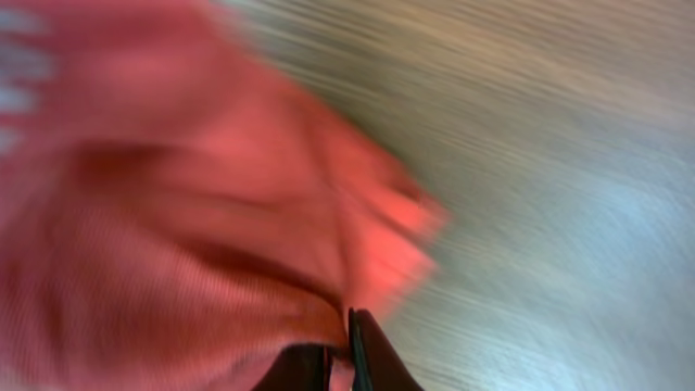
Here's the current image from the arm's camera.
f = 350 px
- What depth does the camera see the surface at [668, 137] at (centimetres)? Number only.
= 12.8
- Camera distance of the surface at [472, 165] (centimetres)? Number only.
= 13.7
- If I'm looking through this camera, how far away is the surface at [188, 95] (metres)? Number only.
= 0.139
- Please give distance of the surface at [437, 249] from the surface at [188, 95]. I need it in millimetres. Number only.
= 118
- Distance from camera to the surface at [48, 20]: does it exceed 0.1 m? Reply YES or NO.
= YES
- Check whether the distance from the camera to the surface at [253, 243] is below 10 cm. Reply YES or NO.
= NO
